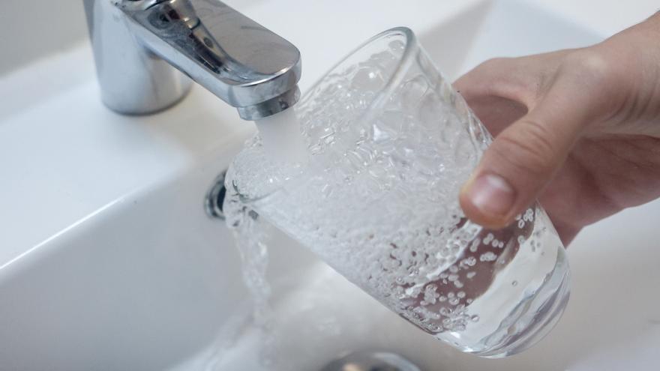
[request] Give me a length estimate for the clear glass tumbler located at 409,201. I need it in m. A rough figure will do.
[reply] 0.12
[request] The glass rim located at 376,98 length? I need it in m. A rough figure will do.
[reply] 0.08
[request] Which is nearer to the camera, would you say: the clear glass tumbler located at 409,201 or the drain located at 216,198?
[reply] clear glass tumbler
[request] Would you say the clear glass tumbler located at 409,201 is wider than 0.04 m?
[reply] yes
